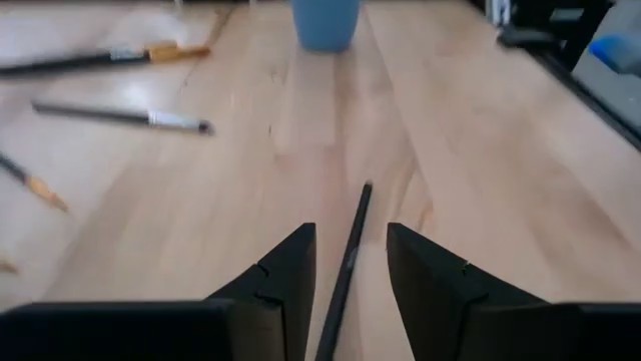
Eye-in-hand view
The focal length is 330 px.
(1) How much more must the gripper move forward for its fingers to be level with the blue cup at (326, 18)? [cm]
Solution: Approximately 24.1cm.
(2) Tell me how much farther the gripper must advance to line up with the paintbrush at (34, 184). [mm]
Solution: Around 83mm forward.
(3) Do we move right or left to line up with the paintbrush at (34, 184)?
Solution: It's left for the paintbrush at (34, 184).
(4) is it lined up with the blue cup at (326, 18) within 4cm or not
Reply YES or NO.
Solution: NO
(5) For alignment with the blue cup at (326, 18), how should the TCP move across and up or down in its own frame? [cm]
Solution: It's 0.8cm left and 9.7cm up.
